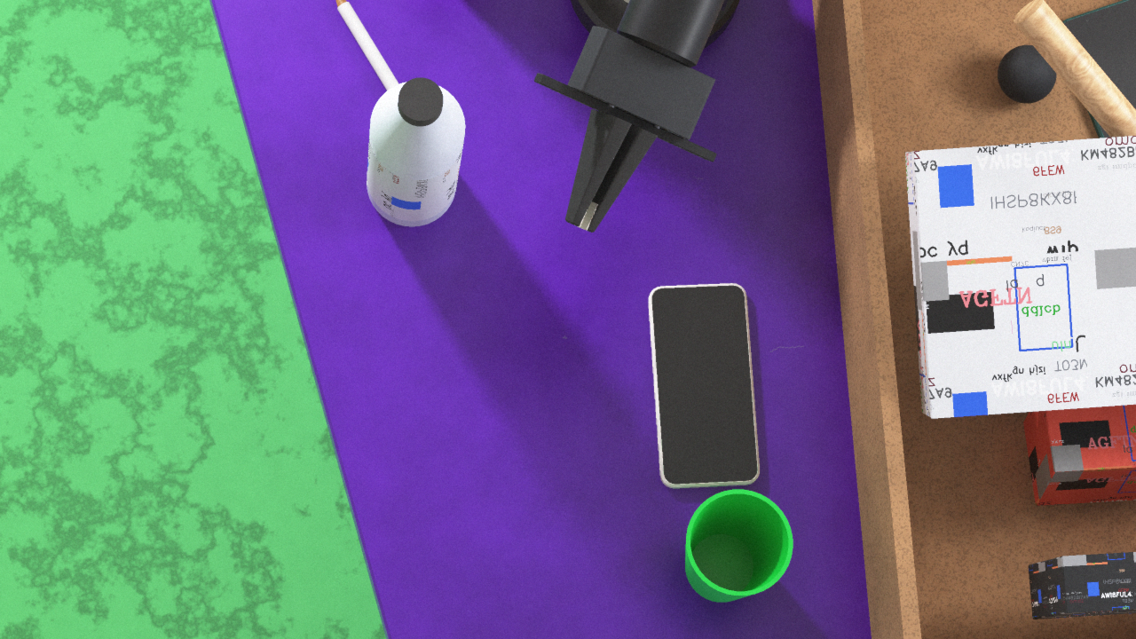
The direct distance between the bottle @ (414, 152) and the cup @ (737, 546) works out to 0.4 m.
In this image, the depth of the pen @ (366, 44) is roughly 2.4 m.
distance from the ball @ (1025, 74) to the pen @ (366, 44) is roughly 0.5 m
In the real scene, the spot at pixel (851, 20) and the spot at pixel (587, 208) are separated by 0.3 m, point to point.
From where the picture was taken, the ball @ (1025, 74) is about 2.4 m away.
